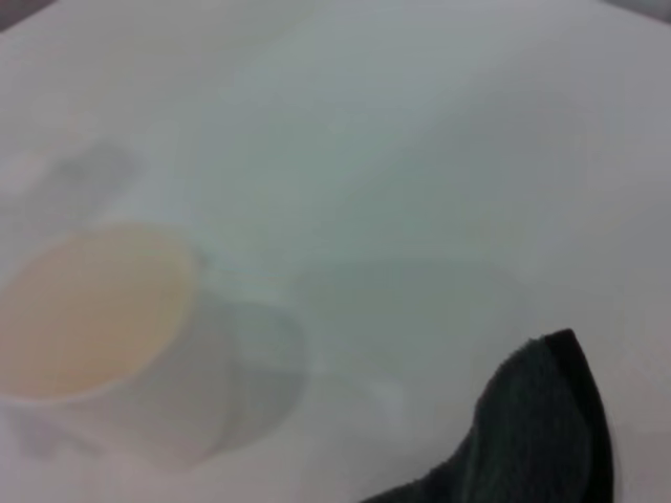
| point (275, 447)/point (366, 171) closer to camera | point (275, 447) |
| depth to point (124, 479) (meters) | 0.265 |
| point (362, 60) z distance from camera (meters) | 0.407 |
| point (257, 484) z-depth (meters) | 0.253 |
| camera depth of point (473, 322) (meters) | 0.278 |
